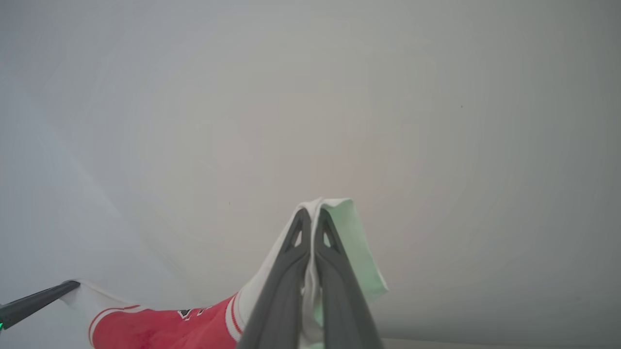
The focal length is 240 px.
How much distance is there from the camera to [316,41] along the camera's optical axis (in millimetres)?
393

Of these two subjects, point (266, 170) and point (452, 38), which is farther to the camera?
point (266, 170)

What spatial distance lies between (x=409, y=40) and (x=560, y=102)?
22.4cm

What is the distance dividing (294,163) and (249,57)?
0.215 meters

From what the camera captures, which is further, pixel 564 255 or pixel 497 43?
pixel 564 255

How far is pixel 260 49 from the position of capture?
16.64 inches

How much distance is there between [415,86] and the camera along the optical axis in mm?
374

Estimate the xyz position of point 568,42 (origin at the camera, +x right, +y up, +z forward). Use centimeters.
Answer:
(33.5, 17.0, 29.4)

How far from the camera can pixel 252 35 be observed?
41.4cm

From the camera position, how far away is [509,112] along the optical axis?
345 millimetres

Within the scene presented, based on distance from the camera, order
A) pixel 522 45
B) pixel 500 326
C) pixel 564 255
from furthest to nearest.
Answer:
pixel 500 326 > pixel 564 255 > pixel 522 45

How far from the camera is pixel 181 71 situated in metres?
0.494

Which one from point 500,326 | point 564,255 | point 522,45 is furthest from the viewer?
point 500,326

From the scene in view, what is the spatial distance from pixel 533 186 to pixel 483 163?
8.3cm

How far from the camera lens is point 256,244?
0.624 meters

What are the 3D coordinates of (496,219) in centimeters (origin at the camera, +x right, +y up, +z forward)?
(31.8, -7.9, 40.7)

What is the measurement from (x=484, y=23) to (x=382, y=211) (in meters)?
0.334

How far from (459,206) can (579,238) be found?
19.0 centimetres

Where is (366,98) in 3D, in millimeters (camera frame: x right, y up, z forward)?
(95, 126, 405)

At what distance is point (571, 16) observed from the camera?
0.279 meters

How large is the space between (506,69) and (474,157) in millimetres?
133

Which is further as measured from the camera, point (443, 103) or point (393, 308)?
point (393, 308)

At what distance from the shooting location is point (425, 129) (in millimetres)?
393
